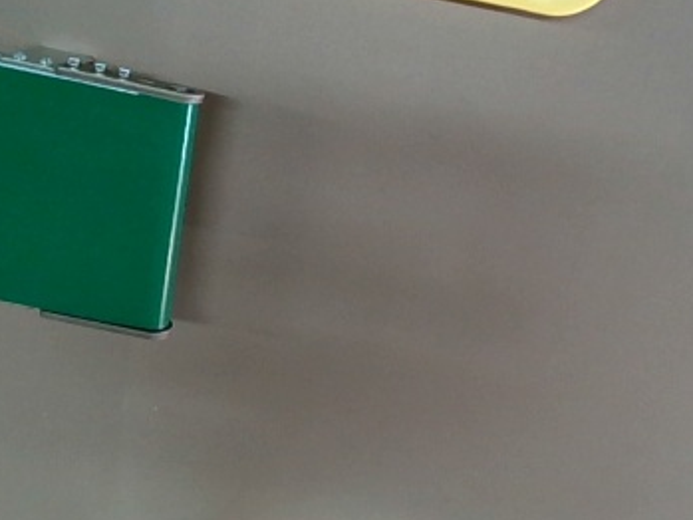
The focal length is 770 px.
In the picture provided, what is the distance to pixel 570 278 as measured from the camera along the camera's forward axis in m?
0.549

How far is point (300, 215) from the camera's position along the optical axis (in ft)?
1.774

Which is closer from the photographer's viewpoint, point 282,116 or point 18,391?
point 282,116

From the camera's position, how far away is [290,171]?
1.739ft

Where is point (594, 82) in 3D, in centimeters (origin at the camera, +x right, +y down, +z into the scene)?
(16.2, -11.6, 50.0)

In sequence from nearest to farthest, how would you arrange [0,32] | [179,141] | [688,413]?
[179,141], [0,32], [688,413]

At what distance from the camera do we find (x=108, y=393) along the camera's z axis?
1.967 feet

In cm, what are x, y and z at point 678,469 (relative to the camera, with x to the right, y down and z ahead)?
(26.7, 16.9, 60.3)

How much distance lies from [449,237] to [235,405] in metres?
0.213

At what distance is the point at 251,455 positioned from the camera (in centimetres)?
61.4

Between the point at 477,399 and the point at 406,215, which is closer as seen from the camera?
the point at 406,215

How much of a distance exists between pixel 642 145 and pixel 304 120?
0.228 metres

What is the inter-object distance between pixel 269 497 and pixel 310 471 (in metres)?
0.044

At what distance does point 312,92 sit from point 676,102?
240 millimetres

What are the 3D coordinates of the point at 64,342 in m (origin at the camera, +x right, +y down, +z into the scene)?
(-0.212, 0.062, 0.584)

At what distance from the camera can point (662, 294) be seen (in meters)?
0.550

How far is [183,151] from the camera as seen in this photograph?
0.461 metres

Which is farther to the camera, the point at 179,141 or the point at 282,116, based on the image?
the point at 282,116

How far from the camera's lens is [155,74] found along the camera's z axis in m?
0.511

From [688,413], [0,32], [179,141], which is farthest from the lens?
[688,413]

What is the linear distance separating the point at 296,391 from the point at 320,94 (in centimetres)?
22.7

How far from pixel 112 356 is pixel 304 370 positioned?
0.481ft

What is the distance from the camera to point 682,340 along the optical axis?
562mm
